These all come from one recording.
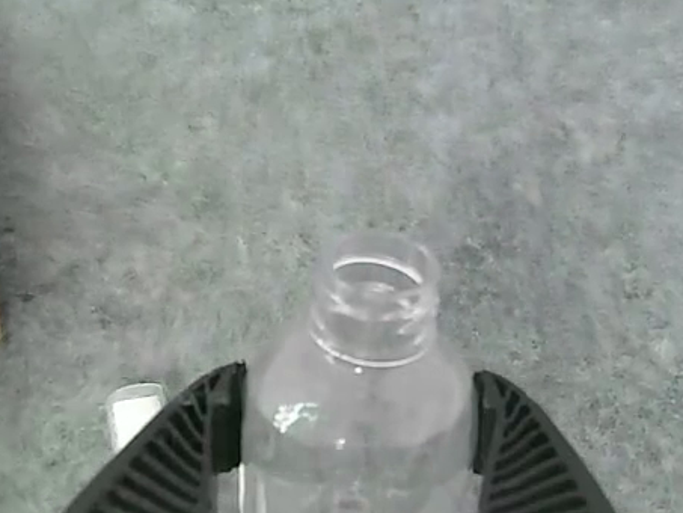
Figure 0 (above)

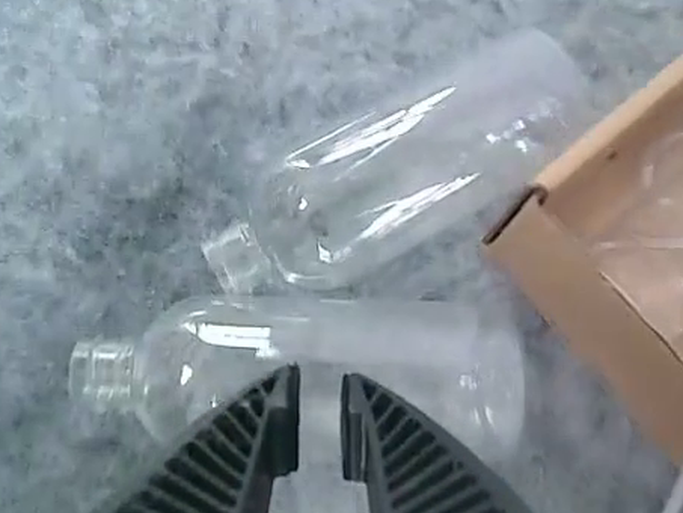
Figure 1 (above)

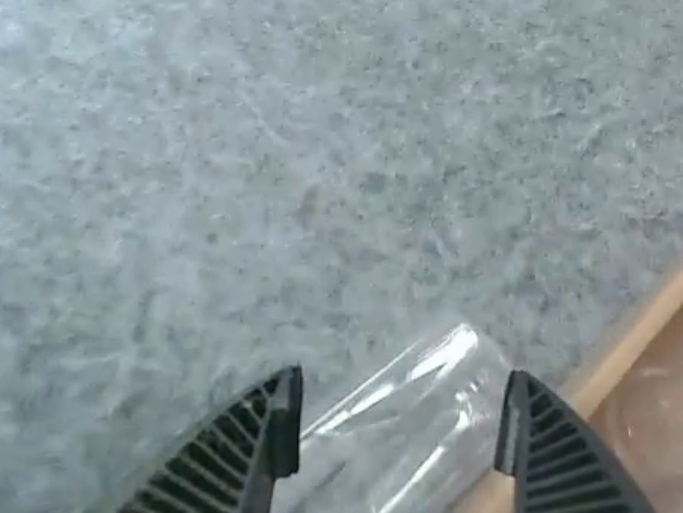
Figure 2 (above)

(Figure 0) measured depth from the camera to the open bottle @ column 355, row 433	0.112 m.
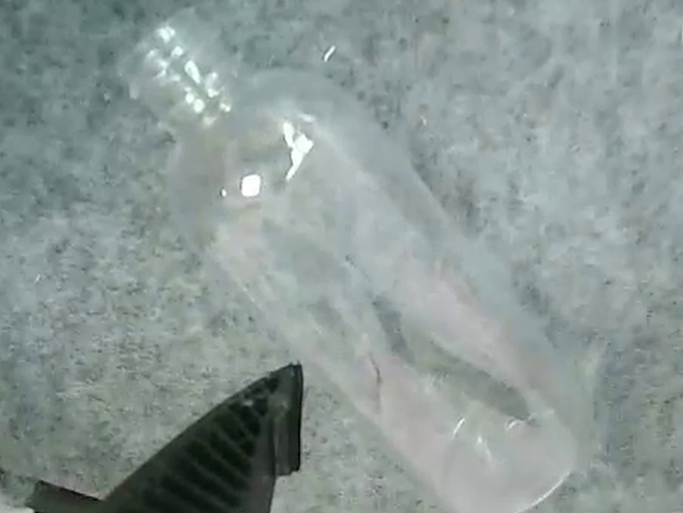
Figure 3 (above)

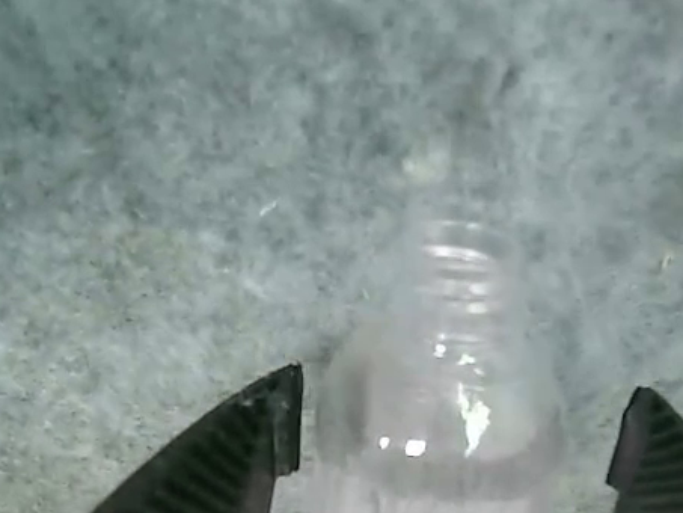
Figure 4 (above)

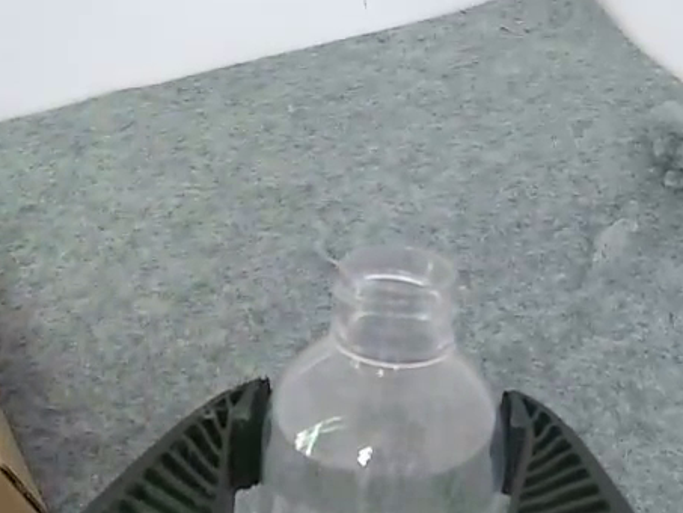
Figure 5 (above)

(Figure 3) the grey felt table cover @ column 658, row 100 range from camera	0.141 m.
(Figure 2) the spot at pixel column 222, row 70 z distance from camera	0.273 m.
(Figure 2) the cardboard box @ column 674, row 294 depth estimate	0.200 m.
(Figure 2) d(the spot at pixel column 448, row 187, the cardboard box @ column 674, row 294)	0.086 m.
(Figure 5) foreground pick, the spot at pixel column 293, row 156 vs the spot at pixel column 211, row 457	The spot at pixel column 211, row 457.
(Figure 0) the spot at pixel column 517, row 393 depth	0.122 m.
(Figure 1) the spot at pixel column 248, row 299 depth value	0.210 m.
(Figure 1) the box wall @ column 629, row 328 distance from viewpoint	0.168 m.
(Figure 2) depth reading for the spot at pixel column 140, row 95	0.267 m.
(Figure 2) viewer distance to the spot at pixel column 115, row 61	0.274 m.
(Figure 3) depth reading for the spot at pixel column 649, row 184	0.148 m.
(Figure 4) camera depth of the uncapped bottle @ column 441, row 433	0.130 m.
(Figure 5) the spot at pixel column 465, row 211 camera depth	0.412 m.
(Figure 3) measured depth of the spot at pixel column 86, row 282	0.165 m.
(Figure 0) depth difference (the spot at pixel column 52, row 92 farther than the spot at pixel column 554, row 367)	0.046 m.
